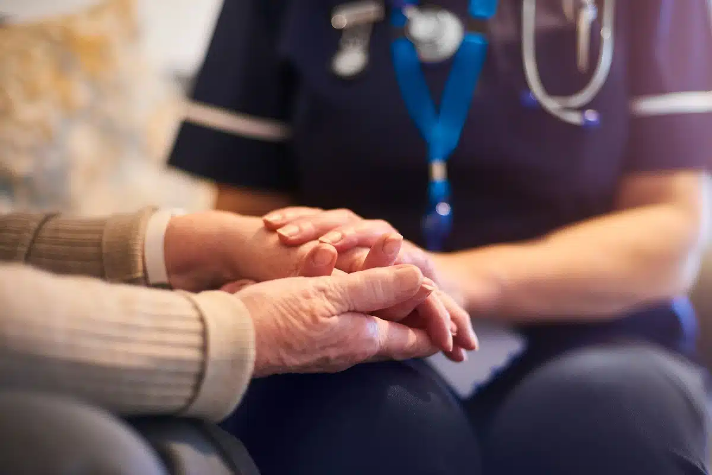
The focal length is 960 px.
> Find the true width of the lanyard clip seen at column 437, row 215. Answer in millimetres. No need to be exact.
Probably around 23 millimetres.
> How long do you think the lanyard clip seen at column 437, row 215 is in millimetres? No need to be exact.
around 62 millimetres
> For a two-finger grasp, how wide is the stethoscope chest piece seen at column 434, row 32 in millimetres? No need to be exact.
I'd estimate 48 millimetres.
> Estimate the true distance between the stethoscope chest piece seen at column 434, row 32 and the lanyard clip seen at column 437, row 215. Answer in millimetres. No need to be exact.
Roughly 159 millimetres in a straight line.
